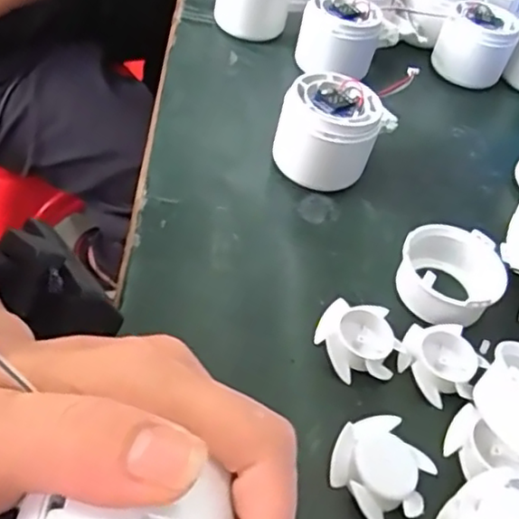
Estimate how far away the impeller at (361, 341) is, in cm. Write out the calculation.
Endpoints: (346, 301), (346, 384)
Actual size ≈ 4.0 cm
Size in the image = 384 − 301 = 83 px
Focal length ≈ 620 px
Distance = focal length × actual size ÷ size in the image = 620 × 4.0 ÷ 83 = 29.9 cm
